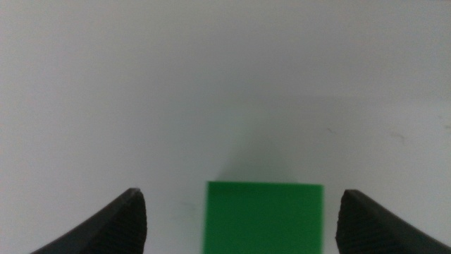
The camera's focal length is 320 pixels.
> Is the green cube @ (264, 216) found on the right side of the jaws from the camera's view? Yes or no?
yes
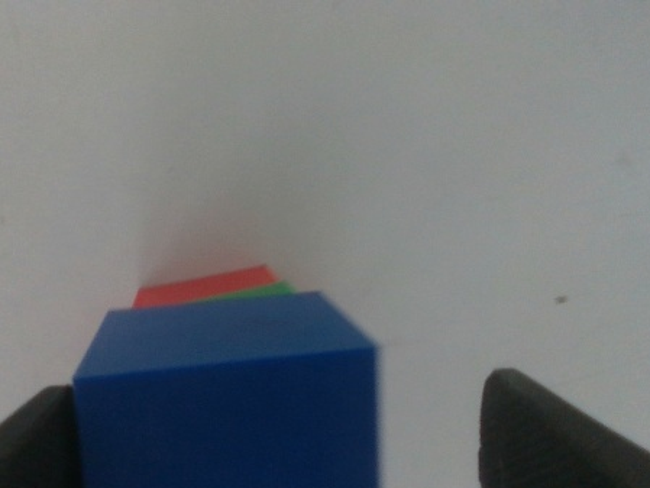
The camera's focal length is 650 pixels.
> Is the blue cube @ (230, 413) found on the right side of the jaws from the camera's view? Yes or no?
no
